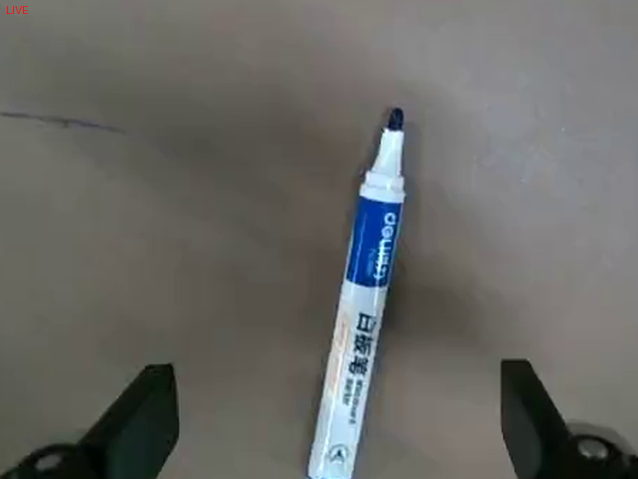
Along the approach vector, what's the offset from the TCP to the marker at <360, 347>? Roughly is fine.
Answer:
About 1 inch
